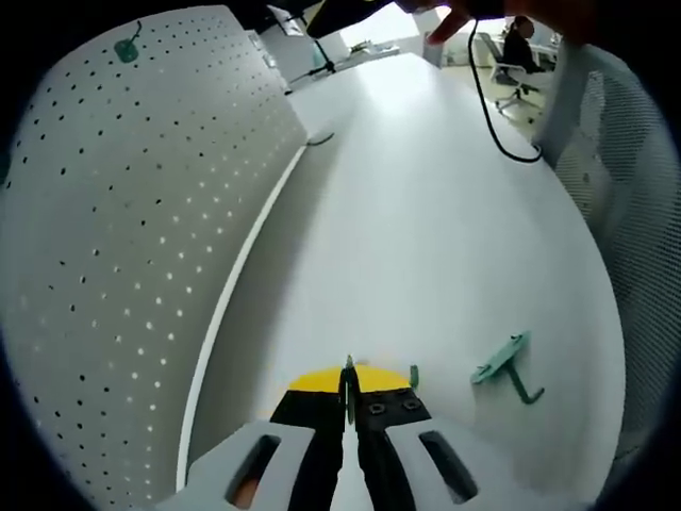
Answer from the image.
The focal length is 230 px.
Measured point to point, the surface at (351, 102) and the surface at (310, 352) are 23.8in apart.
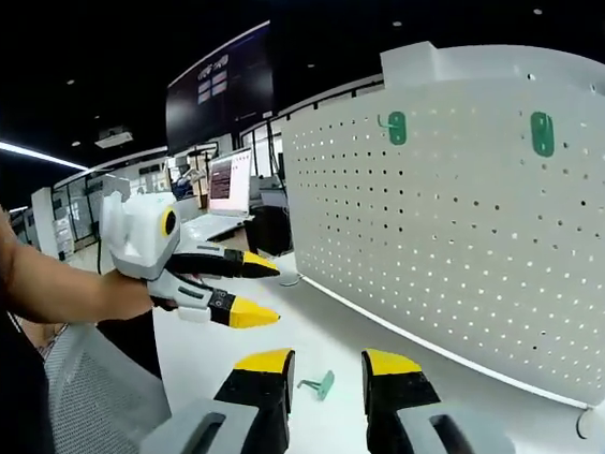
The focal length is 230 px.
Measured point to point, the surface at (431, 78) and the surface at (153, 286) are 117.1in apart.
